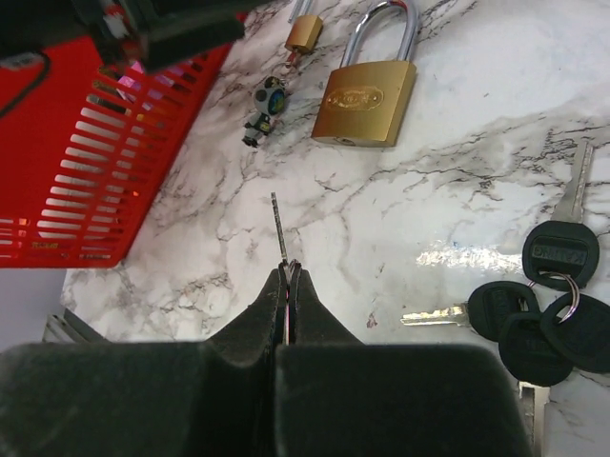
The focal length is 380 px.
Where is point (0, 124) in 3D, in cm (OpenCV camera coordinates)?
(-27.5, -9.5, 33.1)

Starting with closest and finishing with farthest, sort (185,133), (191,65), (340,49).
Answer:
(340,49) → (191,65) → (185,133)

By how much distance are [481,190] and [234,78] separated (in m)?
0.298

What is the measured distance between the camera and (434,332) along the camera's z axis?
18.8 cm

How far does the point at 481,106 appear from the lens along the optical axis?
0.195 meters

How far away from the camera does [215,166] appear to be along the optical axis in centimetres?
38.1

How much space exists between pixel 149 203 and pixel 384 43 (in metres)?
0.346

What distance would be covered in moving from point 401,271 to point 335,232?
5.7 cm

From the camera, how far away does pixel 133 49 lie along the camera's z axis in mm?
188

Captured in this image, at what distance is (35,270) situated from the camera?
69.1 cm

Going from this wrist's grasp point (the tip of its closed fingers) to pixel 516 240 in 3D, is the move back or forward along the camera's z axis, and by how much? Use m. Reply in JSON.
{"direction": "forward", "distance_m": 0.021}

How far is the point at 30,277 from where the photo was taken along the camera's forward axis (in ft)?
2.254

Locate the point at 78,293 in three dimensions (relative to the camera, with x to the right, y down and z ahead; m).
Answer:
(-0.385, 0.106, 0.623)

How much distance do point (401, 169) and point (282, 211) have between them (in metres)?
0.104

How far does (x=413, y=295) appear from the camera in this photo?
200 millimetres

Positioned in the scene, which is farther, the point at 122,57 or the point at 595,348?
the point at 122,57

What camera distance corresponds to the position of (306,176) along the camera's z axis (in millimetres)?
281

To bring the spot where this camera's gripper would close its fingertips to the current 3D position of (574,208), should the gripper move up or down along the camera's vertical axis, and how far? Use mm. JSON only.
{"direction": "up", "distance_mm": 29}

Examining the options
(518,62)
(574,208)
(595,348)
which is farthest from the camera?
(518,62)

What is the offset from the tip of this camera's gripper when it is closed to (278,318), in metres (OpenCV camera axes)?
(-0.001, 0.003, -0.053)

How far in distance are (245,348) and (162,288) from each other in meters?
0.365

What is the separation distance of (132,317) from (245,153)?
257 mm

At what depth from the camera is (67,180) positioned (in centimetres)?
39.3

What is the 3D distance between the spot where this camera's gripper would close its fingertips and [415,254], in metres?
0.086

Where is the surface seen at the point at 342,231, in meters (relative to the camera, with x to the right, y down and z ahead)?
(0.023, 0.001, 0.244)

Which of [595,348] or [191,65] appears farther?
[191,65]

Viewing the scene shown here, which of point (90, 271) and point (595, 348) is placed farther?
point (90, 271)
